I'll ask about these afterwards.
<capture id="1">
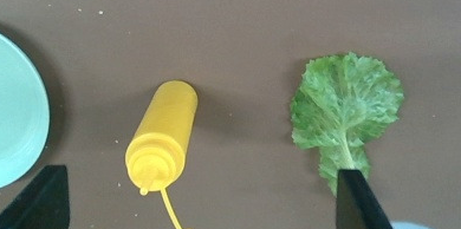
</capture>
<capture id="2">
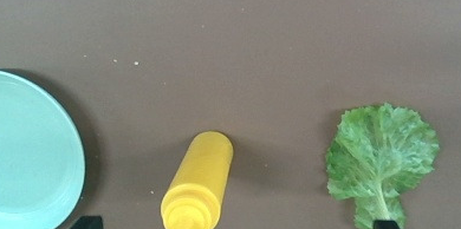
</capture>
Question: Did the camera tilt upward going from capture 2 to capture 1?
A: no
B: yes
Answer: A

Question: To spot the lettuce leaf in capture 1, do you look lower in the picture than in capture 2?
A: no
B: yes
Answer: A

